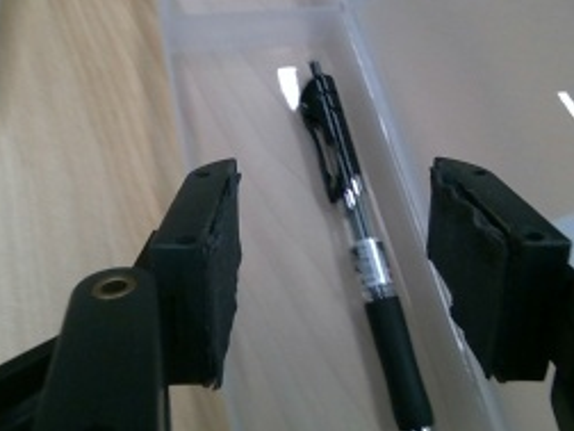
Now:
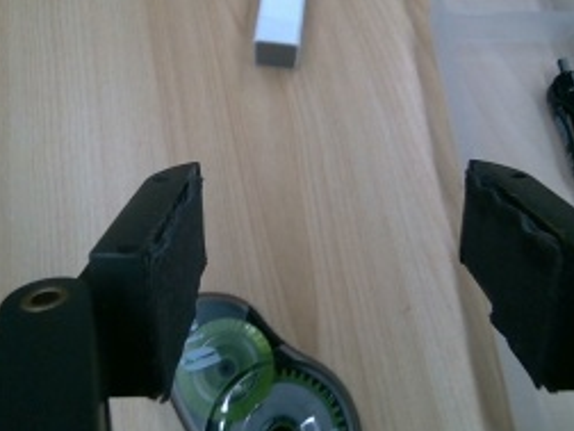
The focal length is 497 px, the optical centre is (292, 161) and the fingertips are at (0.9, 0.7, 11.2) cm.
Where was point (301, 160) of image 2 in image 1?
out of view
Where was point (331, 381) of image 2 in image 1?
out of view
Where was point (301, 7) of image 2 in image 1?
out of view
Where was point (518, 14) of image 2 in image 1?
[263, 14]
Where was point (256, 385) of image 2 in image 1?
out of view
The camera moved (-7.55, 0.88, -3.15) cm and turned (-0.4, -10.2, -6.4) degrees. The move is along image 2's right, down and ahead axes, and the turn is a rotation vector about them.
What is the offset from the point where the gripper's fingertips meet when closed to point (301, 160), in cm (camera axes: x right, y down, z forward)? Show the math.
Same point in image 1: out of view, so can't triangulate
Estimated depth ≈ 20.4 cm
Right of the camera = (x - centre x) × depth / focal length = (301 - 292) × 20.4 / 497 = 0.4 cm
Down from the camera = (y - centre y) × depth / focal length = (160 - 161) × 20.4 / 497 = 0.0 cm
From the fingertips = (right, down, depth) - fingertips = (0.4, 0.0, 20.4) - (0.9, 0.7, 11.2) = (-0.5, -0.7, 9.2) cm
Is that point where the fingertips would close? no
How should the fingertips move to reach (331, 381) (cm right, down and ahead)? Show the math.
Same point in image 1: out of view, so can't triangulate
Estimated depth ≈ 16.1 cm
Right of the camera = (x - centre x) × depth / focal length = (331 - 292) × 16.1 / 497 = 1.3 cm
Down from the camera = (y - centre y) × depth / focal length = (381 - 161) × 16.1 / 497 = 7.1 cm
From the fingertips = (right, down, depth) - fingertips = (1.3, 7.1, 16.1) - (0.9, 0.7, 11.2) = (0.4, 6.4, 4.9) cm
Is that point where the fingertips would close? no
